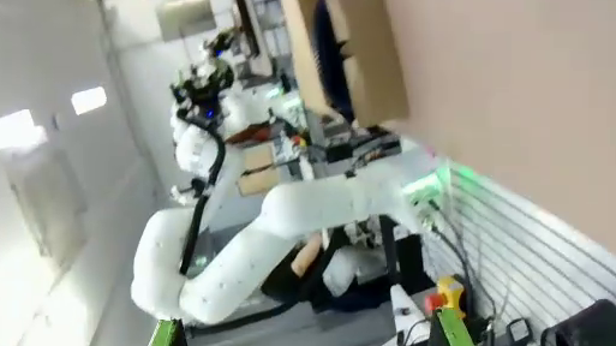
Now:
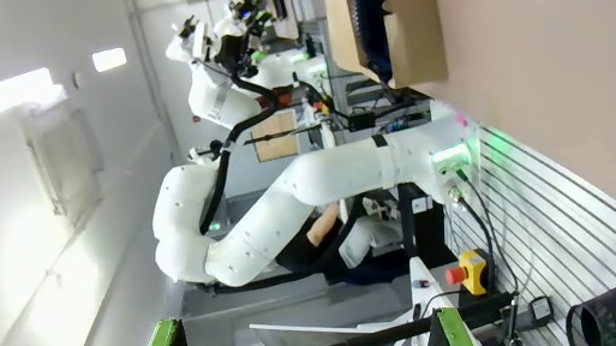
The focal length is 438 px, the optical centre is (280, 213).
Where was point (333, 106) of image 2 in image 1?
[310, 139]
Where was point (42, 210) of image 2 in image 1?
[28, 252]
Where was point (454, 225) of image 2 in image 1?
[431, 252]
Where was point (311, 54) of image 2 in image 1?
[286, 89]
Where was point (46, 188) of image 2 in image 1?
[31, 229]
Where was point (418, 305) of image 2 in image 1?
[401, 333]
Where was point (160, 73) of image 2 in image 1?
[139, 112]
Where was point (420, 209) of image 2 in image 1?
[402, 236]
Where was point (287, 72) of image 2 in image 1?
[263, 108]
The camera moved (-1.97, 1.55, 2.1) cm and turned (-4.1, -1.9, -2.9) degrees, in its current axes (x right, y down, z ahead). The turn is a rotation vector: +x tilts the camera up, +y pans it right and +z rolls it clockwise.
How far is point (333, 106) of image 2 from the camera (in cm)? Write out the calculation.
Same point in image 1: (310, 139)
Lens distortion: small
Corrected for the turn = (310, 139) rotated by (4.1, 1.9, 2.9) degrees = (330, 108)
Parallax in x = 330 − 333 = -3 px, too small to triangulate
Depth ≈ 240.1 cm
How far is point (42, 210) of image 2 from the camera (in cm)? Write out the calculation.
Same point in image 1: (28, 252)
Lens distortion: too large to triangulate
Depth ≈ 240.6 cm
